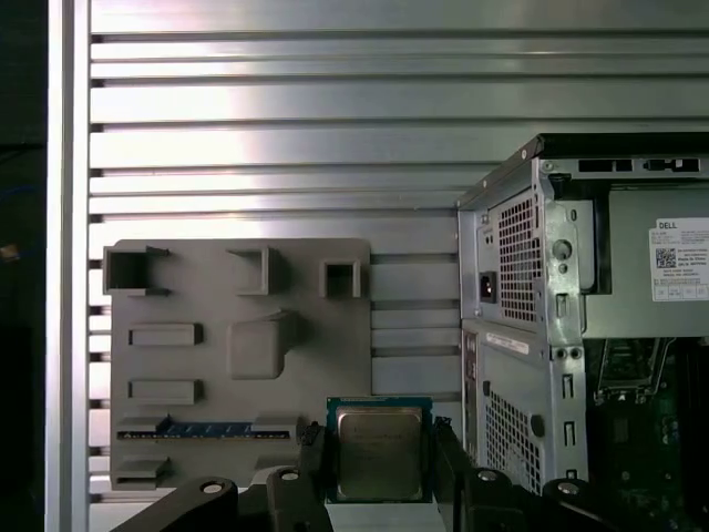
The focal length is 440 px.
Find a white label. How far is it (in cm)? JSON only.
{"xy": [678, 238], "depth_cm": 22.3}
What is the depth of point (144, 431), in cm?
34.0
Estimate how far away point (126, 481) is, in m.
0.34
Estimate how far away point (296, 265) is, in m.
0.37
